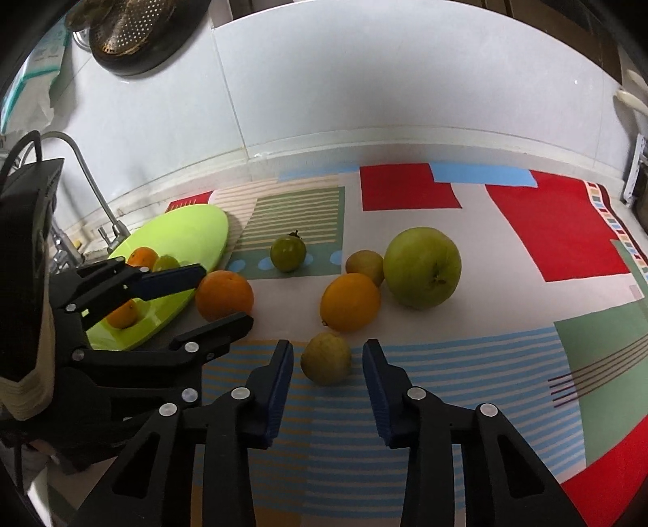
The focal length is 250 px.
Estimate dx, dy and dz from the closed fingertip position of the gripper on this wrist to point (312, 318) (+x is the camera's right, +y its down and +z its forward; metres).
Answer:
(-0.011, -0.011, 0.033)

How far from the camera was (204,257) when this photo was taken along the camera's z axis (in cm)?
20.7

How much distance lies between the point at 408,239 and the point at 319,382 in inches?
3.61

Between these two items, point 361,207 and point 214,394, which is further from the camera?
point 361,207

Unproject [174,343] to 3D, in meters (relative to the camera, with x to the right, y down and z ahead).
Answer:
(-0.075, 0.032, 0.103)

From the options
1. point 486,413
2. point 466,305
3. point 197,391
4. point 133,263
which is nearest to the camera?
point 486,413

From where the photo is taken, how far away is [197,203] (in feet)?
0.985

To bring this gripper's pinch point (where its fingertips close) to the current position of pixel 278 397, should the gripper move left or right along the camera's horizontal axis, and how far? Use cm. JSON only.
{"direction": "left", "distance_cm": 1.9}

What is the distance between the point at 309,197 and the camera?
0.266 meters

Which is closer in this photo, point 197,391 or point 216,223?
point 197,391

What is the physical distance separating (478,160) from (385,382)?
308 millimetres

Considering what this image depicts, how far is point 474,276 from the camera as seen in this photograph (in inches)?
6.39

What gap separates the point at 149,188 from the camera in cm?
32.8

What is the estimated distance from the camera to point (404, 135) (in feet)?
0.855

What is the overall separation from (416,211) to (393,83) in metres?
0.161

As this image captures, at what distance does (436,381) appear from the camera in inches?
4.67

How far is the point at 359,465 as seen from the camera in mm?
95

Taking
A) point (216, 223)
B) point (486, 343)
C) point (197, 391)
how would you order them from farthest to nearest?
point (216, 223) → point (486, 343) → point (197, 391)

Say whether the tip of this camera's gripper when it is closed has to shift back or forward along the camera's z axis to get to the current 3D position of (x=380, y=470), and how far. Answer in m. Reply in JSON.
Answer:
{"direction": "back", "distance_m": 0.038}

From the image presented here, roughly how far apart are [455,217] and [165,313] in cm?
26.8

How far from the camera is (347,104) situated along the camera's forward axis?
244 mm

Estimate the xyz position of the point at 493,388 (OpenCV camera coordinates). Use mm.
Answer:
(92, 61, 106)

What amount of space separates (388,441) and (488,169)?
1.060ft

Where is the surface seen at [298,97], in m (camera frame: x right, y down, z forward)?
(-0.035, -0.215, 0.240)

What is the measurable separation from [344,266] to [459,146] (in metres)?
0.225

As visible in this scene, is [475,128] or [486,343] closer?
[486,343]

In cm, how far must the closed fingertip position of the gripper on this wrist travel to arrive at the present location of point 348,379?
2.1
